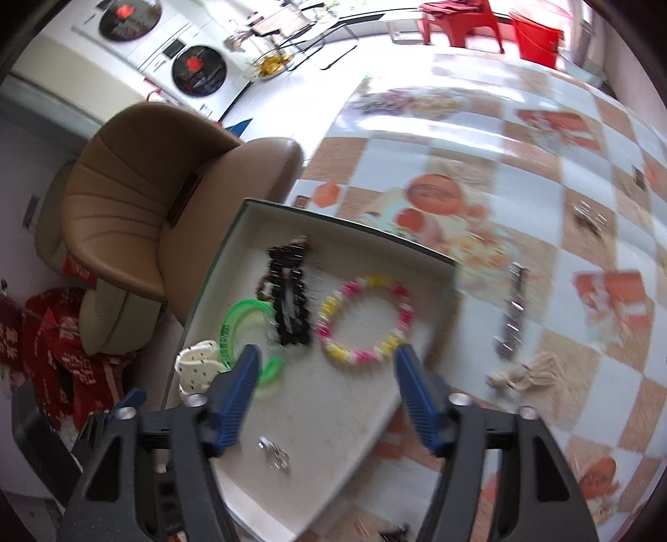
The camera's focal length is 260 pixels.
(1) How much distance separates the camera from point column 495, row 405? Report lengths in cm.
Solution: 13.6
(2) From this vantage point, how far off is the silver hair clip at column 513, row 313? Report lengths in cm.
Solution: 14.5
